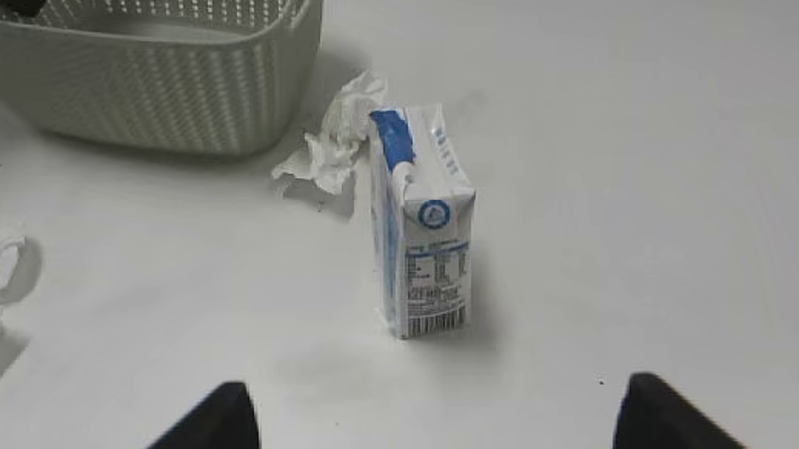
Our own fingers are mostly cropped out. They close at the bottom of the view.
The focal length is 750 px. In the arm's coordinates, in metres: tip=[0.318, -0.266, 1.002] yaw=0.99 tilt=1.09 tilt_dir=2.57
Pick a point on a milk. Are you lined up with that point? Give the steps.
Milk: at (424, 223)
Spot straight below the gripper: below the image
Gap right in the image ≈ -0.006 m
Gap up in the image ≈ 0.162 m
Image right, in the arm's axes = (cos(yaw), sin(yaw)) = (cos(0.99), sin(0.99)) = (0.549, 0.836)
Image up, in the arm's axes = (-sin(yaw), cos(yaw)) = (-0.836, 0.549)
Move = gap right × image right + gap up × image up = -0.006 × (0.549, 0.836) + 0.162 × (-0.836, 0.549) = (-0.139, 0.084) m
Goal = tip + move = (0.318, -0.266) + (-0.139, 0.084) = (0.179, -0.182) m
Distance to move = √((-0.139)² + 0.084²) = 0.162 m
Lined up (within 0.02 m)? 0.162 ≥ 0.02, so no
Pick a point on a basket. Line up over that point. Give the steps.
Basket: at (156, 88)
Spot straight below the gripper: below the image
Gap right in the image ≈ -0.157 m
Gap up in the image ≈ 0.296 m
Image right, in the arm's axes = (cos(yaw), sin(yaw)) = (cos(0.99), sin(0.99)) = (0.549, 0.836)
Image up, in the arm's axes = (-sin(yaw), cos(yaw)) = (-0.836, 0.549)
Move = gap right × image right + gap up × image up = -0.157 × (0.549, 0.836) + 0.296 × (-0.836, 0.549) = (-0.334, 0.031) m
Goal = tip + move = (0.318, -0.266) + (-0.334, 0.031) = (-0.016, -0.235) m
Distance to move = √((-0.334)² + 0.031²) = 0.335 m
Lined up before the move (within 0.02 m)? 0.335 ≥ 0.02, so no
